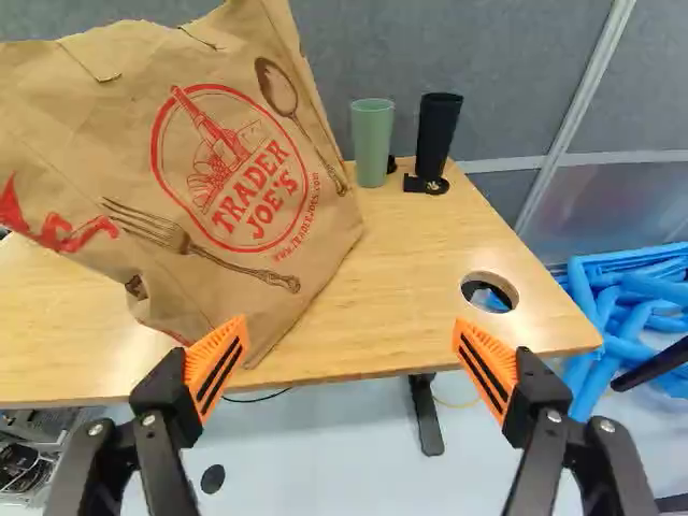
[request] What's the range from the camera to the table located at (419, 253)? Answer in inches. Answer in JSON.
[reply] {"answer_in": 17.6}
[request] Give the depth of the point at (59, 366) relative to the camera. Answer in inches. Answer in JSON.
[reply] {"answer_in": 13.7}
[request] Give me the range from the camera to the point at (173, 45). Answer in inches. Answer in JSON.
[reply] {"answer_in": 9.1}
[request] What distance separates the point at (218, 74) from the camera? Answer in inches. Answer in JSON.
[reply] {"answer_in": 10.6}
